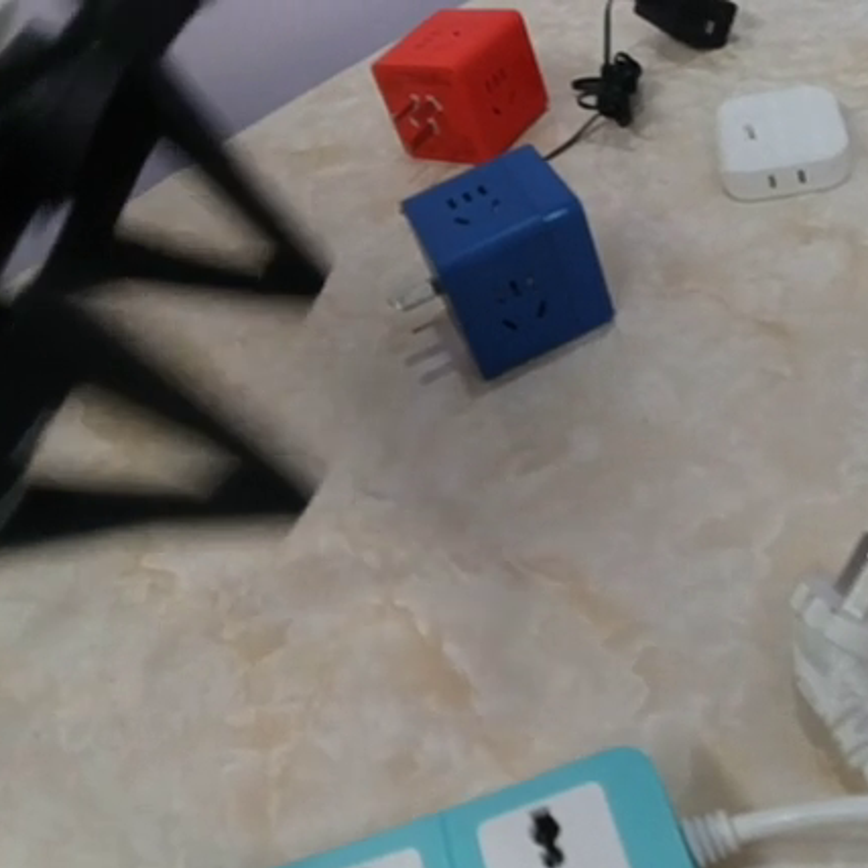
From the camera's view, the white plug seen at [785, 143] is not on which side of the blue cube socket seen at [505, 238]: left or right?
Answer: Left.
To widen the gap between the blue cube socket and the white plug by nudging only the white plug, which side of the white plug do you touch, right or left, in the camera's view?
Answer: Left.
